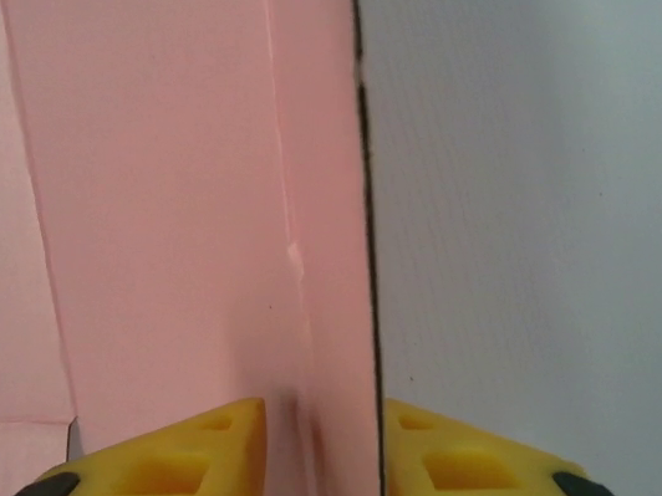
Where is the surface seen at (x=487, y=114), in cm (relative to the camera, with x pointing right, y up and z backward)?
(6.0, 5.1, -18.6)

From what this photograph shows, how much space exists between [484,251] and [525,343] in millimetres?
38

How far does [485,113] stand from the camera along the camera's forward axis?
0.19m

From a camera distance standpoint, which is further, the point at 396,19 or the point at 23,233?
the point at 396,19

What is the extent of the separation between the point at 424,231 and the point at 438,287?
21 mm

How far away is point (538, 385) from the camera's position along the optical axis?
0.19m

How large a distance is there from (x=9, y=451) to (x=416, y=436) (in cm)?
13.4

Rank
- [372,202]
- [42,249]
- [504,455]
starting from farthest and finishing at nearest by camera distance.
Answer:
[372,202], [42,249], [504,455]

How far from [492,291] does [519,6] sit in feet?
0.37

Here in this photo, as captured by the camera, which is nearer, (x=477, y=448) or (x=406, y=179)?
(x=477, y=448)

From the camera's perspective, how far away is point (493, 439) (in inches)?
2.96

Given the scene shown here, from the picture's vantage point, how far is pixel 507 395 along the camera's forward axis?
185 mm

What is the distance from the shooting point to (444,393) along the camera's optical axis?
0.18m

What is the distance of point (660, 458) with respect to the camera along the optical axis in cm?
19.3

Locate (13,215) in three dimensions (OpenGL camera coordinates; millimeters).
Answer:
(-102, 10, -151)

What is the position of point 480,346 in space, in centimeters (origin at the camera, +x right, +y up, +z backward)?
(5.6, -3.7, -18.4)

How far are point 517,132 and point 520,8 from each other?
5.0 centimetres

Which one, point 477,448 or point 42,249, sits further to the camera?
point 42,249

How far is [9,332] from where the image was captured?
0.482 ft

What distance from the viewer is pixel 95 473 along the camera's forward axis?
0.06 m

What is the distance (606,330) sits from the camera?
0.629 ft

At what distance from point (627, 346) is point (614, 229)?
4.6 centimetres

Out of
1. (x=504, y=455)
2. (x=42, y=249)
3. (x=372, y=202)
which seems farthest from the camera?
(x=372, y=202)
